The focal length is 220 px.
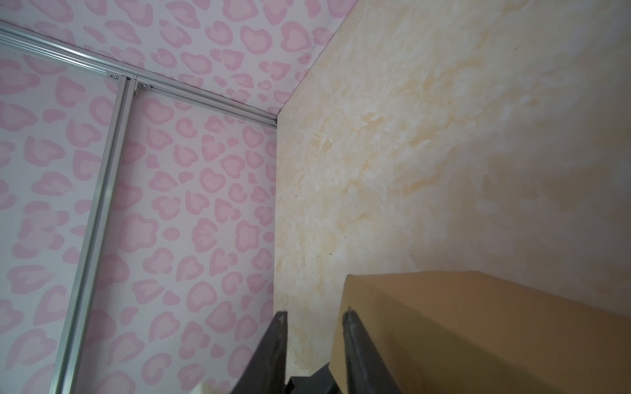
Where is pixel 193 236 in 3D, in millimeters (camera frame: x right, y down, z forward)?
(-325, 99, 600)

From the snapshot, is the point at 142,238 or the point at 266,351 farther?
the point at 142,238

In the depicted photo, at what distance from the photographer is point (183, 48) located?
1.739 feet

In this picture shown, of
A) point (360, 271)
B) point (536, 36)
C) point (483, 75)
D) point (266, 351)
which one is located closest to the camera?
point (266, 351)

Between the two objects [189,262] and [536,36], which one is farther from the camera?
[189,262]

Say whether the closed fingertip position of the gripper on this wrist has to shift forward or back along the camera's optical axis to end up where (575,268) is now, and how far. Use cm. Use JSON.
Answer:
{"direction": "forward", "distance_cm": 5.7}

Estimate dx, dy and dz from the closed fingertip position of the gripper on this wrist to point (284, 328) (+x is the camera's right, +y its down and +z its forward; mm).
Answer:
(-12, -3, -10)

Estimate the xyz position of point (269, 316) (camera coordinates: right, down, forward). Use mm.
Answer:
(-130, 332, 663)

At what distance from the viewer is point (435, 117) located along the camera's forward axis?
252 millimetres

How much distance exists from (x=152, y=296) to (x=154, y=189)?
24.8 centimetres

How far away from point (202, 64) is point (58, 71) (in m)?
0.317

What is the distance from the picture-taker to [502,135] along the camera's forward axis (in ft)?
0.642

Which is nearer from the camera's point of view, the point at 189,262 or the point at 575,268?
the point at 575,268

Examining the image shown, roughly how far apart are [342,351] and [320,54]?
553 millimetres

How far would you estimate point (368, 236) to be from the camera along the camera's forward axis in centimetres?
31.8

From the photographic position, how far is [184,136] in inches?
24.98

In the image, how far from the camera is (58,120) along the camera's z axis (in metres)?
0.501

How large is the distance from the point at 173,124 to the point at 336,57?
48.2 centimetres

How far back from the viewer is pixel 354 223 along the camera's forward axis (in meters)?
0.347

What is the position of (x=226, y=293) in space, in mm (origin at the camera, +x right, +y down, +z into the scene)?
(-240, 248, 615)

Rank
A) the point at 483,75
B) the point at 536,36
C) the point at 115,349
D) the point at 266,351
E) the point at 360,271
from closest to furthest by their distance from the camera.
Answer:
the point at 266,351 → the point at 536,36 → the point at 483,75 → the point at 360,271 → the point at 115,349

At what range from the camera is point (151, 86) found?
1.946ft

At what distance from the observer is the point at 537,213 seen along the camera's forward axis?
6.74 inches

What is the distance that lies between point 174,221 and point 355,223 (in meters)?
0.496

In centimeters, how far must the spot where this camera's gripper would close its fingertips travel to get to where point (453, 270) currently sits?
18.5

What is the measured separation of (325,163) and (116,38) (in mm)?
554

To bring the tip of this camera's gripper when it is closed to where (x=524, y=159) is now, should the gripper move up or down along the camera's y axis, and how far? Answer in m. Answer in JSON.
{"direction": "up", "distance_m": 0.080}
